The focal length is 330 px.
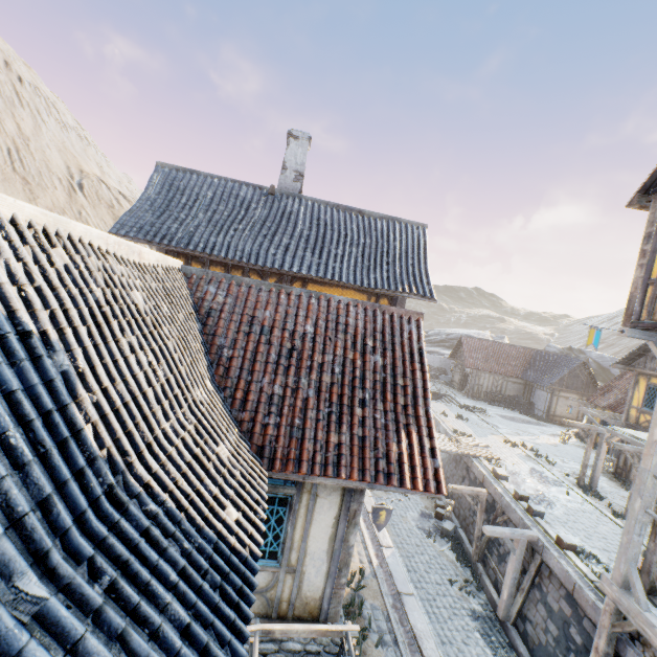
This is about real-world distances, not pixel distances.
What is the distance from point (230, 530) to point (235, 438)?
1738 millimetres

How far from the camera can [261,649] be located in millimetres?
5481

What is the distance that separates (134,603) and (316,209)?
39.7 ft

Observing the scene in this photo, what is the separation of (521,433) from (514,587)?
14.8 metres

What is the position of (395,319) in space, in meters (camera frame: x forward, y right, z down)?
(7.70, 1.55, -0.21)

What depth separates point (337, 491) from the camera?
589 cm

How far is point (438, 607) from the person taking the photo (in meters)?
11.5

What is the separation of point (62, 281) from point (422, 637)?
27.8 feet

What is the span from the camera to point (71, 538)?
1.88m

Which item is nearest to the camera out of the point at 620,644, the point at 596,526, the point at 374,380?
the point at 374,380

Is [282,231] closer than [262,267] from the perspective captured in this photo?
No

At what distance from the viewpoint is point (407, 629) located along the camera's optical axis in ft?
22.1

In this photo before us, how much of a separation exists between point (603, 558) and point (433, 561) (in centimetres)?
586

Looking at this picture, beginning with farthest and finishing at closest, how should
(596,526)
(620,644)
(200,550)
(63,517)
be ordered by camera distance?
1. (596,526)
2. (620,644)
3. (200,550)
4. (63,517)

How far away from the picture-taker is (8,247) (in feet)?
8.47

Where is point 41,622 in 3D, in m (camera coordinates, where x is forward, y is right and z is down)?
(1.53, -1.33, 1.36)

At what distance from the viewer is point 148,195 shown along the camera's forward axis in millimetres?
10963

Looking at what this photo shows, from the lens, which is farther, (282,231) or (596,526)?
(596,526)

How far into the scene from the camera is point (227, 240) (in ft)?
34.5

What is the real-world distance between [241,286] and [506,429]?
23.7 meters

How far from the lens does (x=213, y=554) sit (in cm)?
285

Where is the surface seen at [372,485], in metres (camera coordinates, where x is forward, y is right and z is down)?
(5.59, 0.74, 2.63)

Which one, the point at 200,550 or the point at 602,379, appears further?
the point at 602,379
